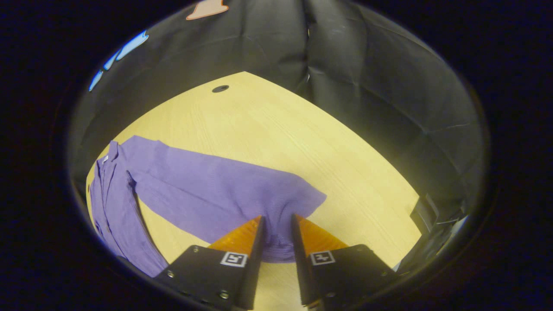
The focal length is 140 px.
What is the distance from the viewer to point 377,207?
13.4 cm

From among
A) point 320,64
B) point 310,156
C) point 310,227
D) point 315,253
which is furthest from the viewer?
point 320,64

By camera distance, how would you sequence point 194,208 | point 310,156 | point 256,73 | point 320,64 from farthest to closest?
point 256,73
point 320,64
point 310,156
point 194,208

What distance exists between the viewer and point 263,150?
19.2cm

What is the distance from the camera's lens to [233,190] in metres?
0.151

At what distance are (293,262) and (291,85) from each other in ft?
2.146

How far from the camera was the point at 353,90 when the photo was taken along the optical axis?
390 mm

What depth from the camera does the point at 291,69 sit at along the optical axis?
0.472 m

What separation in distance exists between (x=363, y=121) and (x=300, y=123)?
0.359 meters

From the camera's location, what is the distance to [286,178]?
16.0 cm

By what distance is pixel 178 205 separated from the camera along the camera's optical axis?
5.26 inches

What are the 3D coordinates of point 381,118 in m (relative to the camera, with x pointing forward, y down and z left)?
(0.365, -0.160, -0.361)

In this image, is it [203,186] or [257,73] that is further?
[257,73]

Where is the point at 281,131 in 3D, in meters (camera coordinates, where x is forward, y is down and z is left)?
(0.216, -0.050, -0.006)

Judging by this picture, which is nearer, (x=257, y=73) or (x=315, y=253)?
(x=315, y=253)

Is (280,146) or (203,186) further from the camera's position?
(280,146)

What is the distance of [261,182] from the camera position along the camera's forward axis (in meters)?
0.157

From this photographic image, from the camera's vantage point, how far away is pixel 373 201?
5.52 inches

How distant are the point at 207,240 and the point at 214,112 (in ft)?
0.862

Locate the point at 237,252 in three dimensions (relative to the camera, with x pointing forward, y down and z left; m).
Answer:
(0.068, 0.070, 0.026)

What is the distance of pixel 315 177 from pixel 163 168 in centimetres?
23.3

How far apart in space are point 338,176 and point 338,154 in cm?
4.2

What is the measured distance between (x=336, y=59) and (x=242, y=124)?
45.6cm
